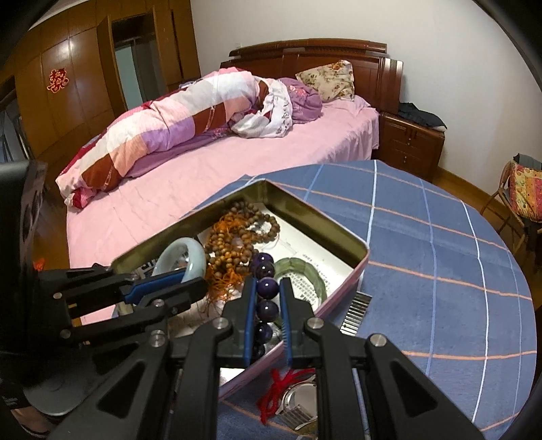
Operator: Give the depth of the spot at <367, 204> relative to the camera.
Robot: I'd say 25.2 cm.
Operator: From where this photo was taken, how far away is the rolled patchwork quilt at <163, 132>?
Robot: Depth: 70.1 cm.
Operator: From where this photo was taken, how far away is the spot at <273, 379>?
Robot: Roughly 12.4 cm from the viewpoint.
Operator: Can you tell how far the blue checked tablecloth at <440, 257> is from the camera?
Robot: Looks like 18.1 cm.
